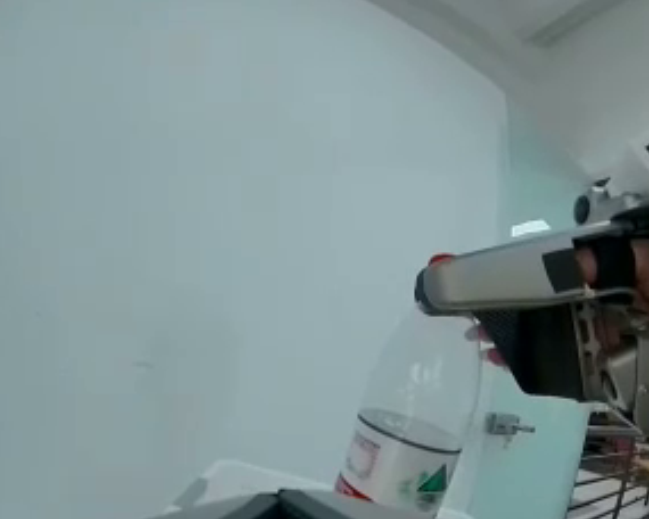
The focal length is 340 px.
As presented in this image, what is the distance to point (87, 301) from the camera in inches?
27.02

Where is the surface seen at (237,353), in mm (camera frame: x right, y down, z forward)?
(-217, 237, 824)

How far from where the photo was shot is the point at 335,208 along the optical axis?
102.6cm

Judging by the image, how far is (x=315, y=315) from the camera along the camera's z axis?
938 mm

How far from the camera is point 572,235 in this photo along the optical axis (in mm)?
147

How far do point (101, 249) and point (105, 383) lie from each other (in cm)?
32.5

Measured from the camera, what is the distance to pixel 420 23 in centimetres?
160.2

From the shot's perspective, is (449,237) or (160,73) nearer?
(160,73)

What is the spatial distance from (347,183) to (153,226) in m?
0.574

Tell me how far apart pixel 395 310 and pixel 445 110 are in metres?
0.839

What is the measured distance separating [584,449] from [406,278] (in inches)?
55.67

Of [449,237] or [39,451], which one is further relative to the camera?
[449,237]

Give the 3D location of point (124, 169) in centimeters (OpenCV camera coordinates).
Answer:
(-49.1, -24.2, 77.8)

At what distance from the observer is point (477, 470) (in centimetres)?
104.5

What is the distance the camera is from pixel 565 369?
182mm

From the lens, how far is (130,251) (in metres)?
0.753

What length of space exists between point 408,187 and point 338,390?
2.297 feet

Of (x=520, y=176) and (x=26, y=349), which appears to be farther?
(x=520, y=176)

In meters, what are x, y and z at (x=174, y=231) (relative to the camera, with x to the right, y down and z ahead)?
(-0.369, -0.079, 0.809)

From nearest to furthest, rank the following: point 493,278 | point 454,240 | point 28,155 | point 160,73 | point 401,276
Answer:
point 493,278 < point 28,155 < point 160,73 < point 401,276 < point 454,240

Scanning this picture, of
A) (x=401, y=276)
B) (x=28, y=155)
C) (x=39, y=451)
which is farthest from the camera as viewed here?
(x=401, y=276)

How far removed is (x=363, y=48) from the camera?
120.3 cm

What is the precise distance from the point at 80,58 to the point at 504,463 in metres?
1.925
